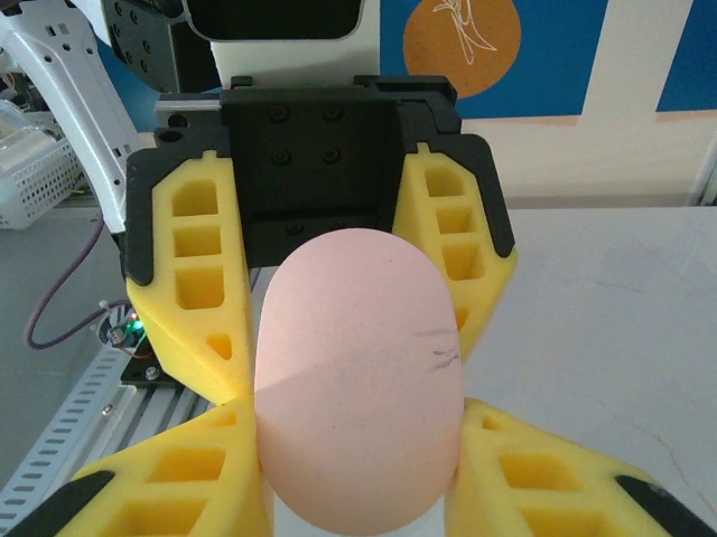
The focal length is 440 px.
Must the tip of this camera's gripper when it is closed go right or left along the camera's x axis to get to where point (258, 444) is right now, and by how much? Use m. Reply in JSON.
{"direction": "left", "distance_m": 0.017}

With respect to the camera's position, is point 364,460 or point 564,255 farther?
point 564,255

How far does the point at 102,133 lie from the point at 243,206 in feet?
1.04

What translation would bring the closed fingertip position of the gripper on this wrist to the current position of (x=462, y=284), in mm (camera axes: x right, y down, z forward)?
(24, -30, 10)

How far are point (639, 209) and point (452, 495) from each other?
0.75 meters

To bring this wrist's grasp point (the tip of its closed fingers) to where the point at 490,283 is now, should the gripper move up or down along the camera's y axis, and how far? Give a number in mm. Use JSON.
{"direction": "up", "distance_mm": 30}

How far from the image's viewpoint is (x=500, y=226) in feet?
0.37

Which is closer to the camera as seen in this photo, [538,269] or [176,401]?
[176,401]

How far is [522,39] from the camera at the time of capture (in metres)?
0.60

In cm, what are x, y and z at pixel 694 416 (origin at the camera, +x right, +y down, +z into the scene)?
(30.1, 13.3, 38.5)

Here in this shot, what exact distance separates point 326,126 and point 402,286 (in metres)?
0.07

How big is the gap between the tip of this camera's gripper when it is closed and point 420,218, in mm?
52

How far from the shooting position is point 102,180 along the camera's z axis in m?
0.40

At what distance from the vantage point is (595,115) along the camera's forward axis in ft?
2.17

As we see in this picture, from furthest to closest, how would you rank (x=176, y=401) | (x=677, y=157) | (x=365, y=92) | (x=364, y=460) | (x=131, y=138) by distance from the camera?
(x=677, y=157) → (x=176, y=401) → (x=131, y=138) → (x=365, y=92) → (x=364, y=460)

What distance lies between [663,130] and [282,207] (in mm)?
742

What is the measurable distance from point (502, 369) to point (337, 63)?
378mm

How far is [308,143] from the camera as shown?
0.14 m

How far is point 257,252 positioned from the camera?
6.21 inches

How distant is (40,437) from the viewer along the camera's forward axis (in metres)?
0.41

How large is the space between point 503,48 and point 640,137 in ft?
0.87

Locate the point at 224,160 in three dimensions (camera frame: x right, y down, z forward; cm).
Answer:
(-3.3, -2.7, 11.1)

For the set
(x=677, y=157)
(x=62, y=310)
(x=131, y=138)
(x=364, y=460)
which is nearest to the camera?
(x=364, y=460)

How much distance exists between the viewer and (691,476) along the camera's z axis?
0.34m

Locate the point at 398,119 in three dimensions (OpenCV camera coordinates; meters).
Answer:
(0.013, -0.044, 0.130)

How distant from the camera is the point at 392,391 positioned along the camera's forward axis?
0.262 feet
